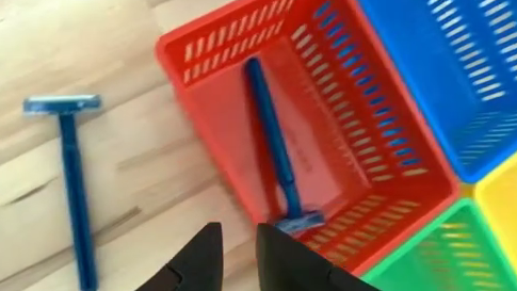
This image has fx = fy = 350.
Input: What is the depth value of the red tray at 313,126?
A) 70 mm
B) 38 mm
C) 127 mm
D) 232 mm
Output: D
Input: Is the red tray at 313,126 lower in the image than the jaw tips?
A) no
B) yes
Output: A
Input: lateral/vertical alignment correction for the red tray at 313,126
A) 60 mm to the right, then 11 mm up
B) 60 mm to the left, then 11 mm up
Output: A
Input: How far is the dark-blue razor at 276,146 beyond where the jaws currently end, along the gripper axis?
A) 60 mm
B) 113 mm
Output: B
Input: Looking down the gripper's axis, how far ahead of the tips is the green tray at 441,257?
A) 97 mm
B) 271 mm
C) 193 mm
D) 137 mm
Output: A
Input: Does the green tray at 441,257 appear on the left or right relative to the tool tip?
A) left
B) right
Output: B
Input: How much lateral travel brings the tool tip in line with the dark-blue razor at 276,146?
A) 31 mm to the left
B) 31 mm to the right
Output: B
